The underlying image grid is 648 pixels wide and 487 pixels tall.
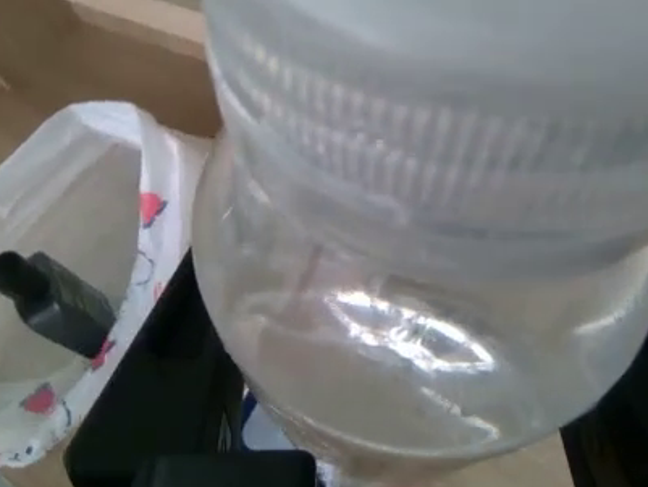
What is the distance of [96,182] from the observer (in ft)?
1.745

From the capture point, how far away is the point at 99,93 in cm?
69.4

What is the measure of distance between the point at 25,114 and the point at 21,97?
0.119ft

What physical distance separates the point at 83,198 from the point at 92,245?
0.173 feet

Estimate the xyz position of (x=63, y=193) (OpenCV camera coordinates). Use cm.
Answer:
(-25.1, -4.9, 51.2)

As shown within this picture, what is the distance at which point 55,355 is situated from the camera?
0.514 m

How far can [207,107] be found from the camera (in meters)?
0.644

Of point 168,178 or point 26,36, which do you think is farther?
point 26,36

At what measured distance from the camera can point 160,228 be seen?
43.5cm

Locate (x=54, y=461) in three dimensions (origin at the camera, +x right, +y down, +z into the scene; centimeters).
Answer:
(-22.9, 18.5, 45.6)

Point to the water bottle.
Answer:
(469, 259)

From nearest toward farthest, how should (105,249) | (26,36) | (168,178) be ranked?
1. (168,178)
2. (105,249)
3. (26,36)

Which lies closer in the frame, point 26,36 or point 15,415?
point 15,415

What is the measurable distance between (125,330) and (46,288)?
0.070 meters

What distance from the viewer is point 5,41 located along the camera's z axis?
682 mm

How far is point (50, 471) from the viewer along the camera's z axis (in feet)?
1.488

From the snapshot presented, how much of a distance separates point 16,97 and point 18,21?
99 mm

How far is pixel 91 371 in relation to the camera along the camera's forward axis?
43.1cm
